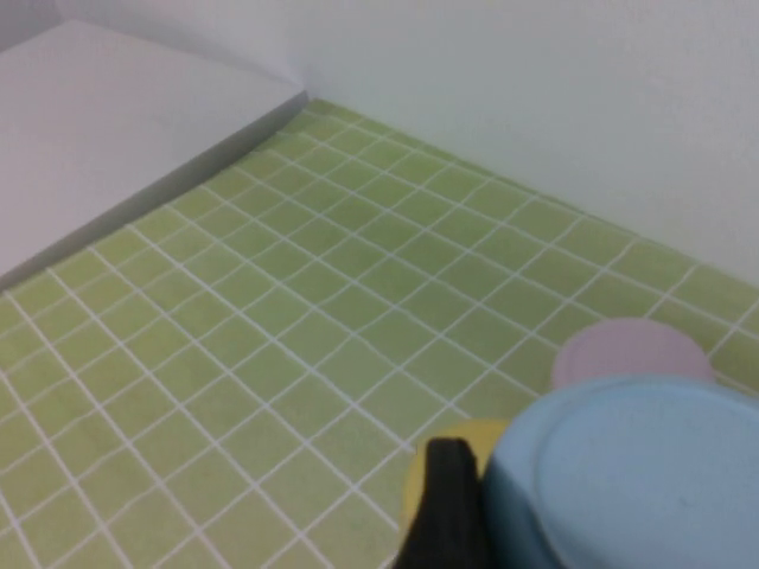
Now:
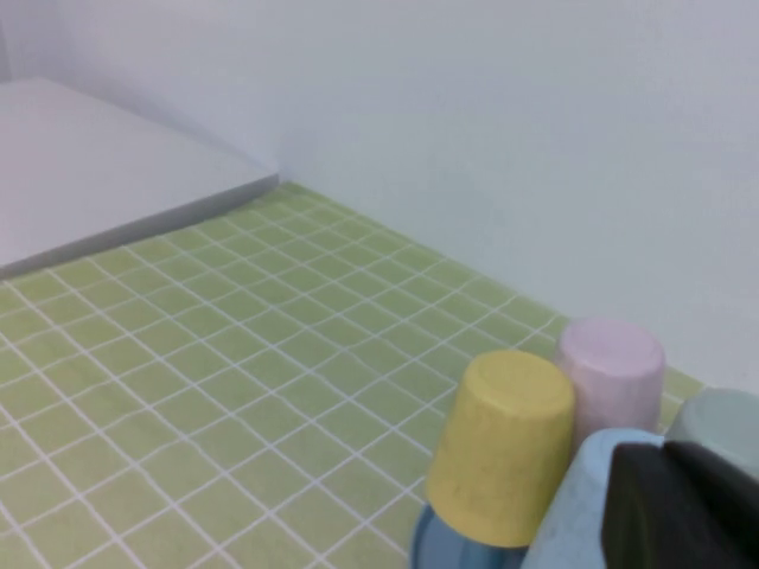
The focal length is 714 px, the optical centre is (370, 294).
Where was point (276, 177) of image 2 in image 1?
[304, 94]
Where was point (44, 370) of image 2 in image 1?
[29, 405]
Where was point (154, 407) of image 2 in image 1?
[134, 442]
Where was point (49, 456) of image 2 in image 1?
[19, 522]
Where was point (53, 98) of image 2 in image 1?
[79, 47]
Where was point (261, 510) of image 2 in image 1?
out of view
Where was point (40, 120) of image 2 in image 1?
[62, 78]
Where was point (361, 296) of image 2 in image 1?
[383, 251]
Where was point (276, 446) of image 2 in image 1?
[262, 485]
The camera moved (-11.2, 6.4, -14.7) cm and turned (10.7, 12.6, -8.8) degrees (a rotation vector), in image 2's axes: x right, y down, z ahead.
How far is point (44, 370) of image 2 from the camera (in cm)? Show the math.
Match in image 1: (29, 405)
Lens distortion: small
With the camera's turn undone = (29, 405) rotated by (-10.7, -12.6, 8.8) degrees = (-241, 497)
Shift in x = -241 - 44 = -285 px
Pixels from centre = -241 - 370 = -611 px
Depth = (focal length × move right - pixels from centre × move ahead) / shift = (714 × (-11.2) - (-611) × (-14.7)) / (-285) = (-7996.8 - 8981.7) / (-285) = -16978.5 / (-285) = 59.6 cm
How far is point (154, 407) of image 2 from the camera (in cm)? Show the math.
Match in image 1: (134, 442)
Lens distortion: small
With the camera's turn undone = (134, 442) rotated by (-10.7, -12.6, 8.8) degrees = (-114, 555)
Shift in x = -114 - 154 = -268 px
Pixels from centre = -114 - 370 = -484 px
Depth = (focal length × move right - pixels from centre × move ahead) / shift = (714 × (-11.2) - (-484) × (-14.7)) / (-268) = (-7996.8 - 7114.8) / (-268) = -15111.6 / (-268) = 56.4 cm
